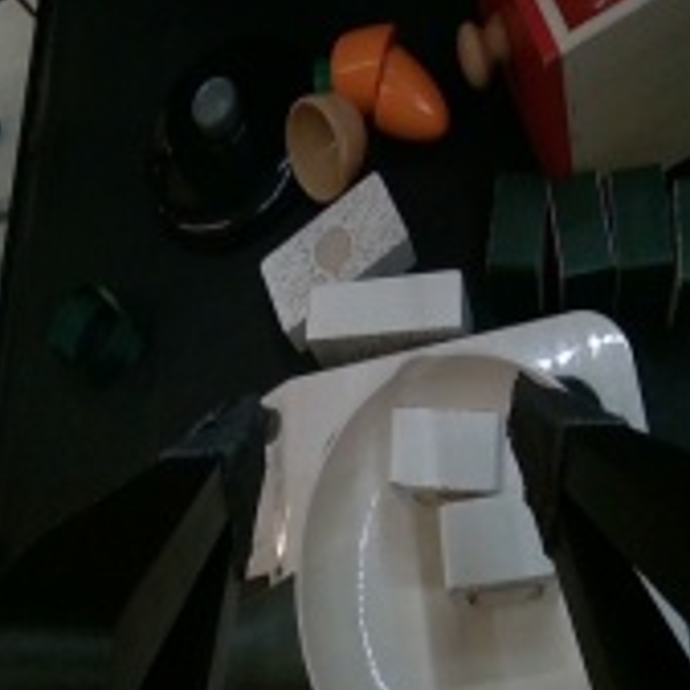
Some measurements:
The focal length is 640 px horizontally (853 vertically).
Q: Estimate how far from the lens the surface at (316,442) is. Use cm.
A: 33.3
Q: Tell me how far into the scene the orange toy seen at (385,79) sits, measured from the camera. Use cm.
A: 38.9
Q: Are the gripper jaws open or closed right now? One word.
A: Open
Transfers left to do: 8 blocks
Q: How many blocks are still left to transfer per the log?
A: There are 8 blocks left to transfer.
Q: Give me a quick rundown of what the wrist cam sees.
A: The gripper is over a white dish holding two white blocks, on a dark surface. Beyond it are two more pale blocks, orange toy pieces, a small tan cup-shaped piece and a black round object with a knob. A row of dark green blocks and part of a red and white object are on the right.
